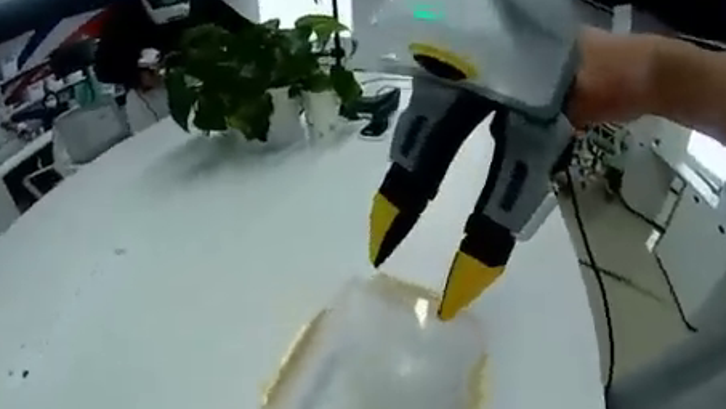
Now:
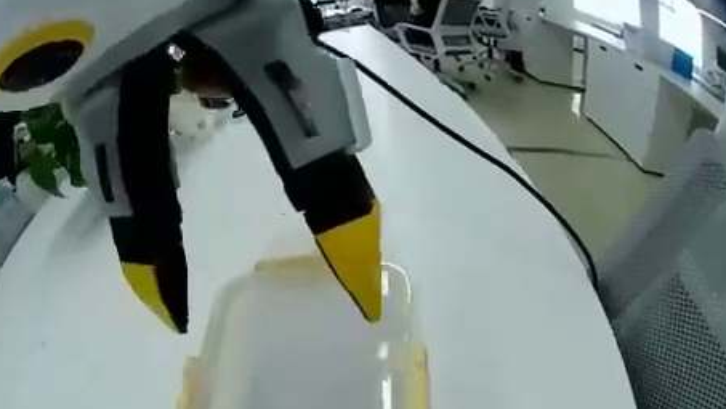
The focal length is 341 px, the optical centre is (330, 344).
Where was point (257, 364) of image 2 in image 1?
[339, 350]
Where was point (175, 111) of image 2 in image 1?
[318, 105]
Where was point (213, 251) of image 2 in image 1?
[322, 243]
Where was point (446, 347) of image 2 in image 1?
[492, 395]
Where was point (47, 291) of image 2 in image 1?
[134, 205]
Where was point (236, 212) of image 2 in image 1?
[349, 220]
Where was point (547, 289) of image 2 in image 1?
[577, 383]
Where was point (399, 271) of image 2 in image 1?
[474, 326]
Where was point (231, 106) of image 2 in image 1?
[362, 122]
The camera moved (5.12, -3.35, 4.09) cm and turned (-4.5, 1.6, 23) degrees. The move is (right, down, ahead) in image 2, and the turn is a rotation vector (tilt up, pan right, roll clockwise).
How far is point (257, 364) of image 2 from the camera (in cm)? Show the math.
In image 1: (339, 350)
Lens distortion: small
Corrected for the turn = (339, 350) rotated by (4.5, -1.6, -23) degrees = (326, 322)
Disparity in x = 326 - 257 = 69 px
Pixels from centre = 326 - 330 = -4 px
Depth = (focal length × move right - pixels from centre × move ahead) / disparity = (341 × 5.12 - (-4) × 4.09) / 69 = (1745.92 - (-16.36)) / 69 = 1762.28 / 69 = 25.5 cm
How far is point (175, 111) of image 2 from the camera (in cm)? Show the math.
In image 1: (318, 105)
Lens distortion: too large to triangulate
Depth by eye ≈ 43.9 cm
